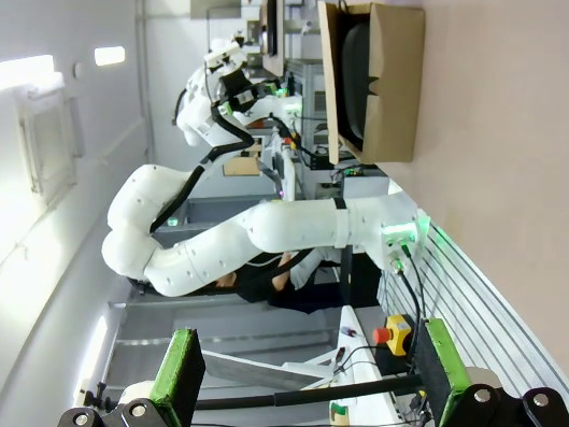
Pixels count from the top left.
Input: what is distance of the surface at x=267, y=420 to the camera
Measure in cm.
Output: About 278.7 centimetres.
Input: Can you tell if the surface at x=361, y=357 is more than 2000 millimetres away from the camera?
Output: Nope.
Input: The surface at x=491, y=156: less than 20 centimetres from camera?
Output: Nope.
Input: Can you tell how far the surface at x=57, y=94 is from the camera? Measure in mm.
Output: About 2587 millimetres.
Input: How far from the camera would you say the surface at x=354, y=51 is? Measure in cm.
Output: About 58.5 centimetres.
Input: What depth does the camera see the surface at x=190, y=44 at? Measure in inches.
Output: About 208.6 inches.
